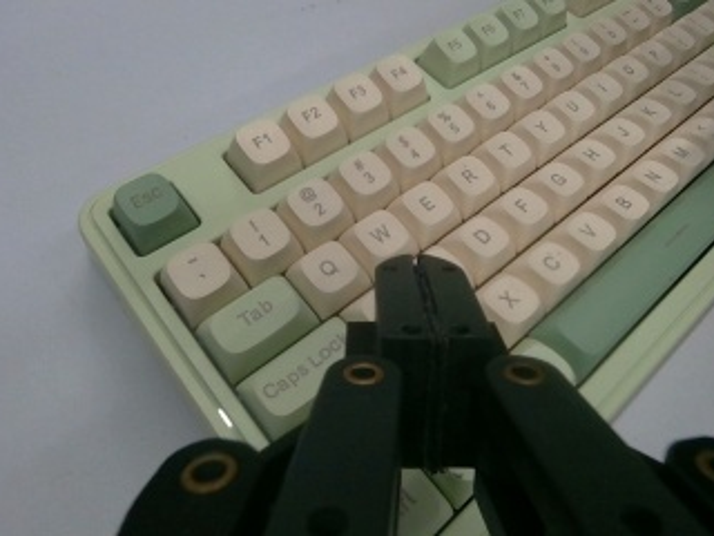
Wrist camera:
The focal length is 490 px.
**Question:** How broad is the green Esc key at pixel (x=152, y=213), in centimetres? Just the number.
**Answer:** 1.8

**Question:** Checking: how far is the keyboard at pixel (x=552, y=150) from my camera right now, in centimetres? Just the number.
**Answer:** 16.8

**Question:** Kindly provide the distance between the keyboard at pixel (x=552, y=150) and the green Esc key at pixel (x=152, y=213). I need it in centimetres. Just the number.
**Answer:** 13.1

